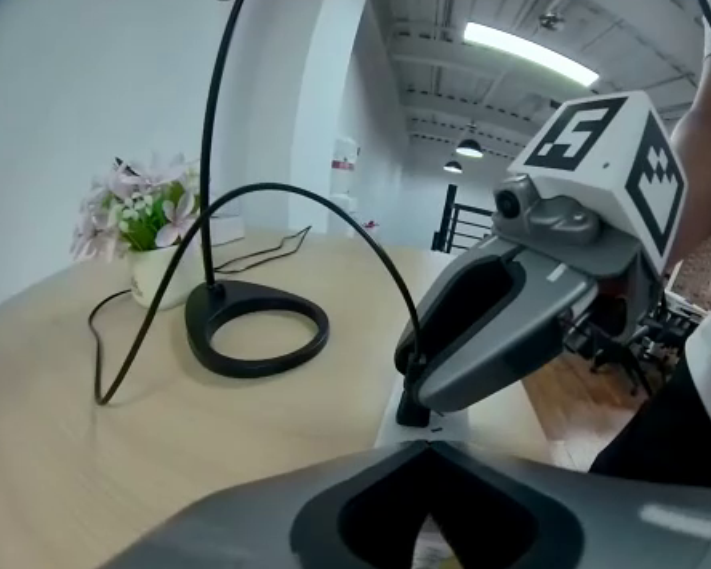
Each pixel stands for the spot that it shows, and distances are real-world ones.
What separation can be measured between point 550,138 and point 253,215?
120.6 cm

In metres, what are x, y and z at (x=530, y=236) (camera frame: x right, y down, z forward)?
(0.095, -0.030, 0.112)

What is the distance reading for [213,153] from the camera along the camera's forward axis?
88.1 cm

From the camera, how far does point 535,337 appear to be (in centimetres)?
8.3

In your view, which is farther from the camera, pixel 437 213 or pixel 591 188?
pixel 437 213

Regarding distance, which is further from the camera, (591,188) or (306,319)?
(306,319)

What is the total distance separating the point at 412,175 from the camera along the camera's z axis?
13.011ft

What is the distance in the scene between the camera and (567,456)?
623 mm

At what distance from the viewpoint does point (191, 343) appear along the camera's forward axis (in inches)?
8.79

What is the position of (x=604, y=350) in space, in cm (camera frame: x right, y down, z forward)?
(15.7, 3.9, 10.0)

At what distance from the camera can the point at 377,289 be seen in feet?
1.33

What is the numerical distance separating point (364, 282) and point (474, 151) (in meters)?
3.40

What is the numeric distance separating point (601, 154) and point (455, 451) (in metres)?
0.14

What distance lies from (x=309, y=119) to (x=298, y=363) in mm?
1187

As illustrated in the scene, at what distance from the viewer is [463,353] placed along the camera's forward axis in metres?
0.10

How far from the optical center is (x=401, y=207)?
162.41 inches

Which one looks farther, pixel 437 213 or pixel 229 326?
pixel 437 213

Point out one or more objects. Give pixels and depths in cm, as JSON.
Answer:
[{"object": "power strip", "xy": [445, 420], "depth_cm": 13.1}]
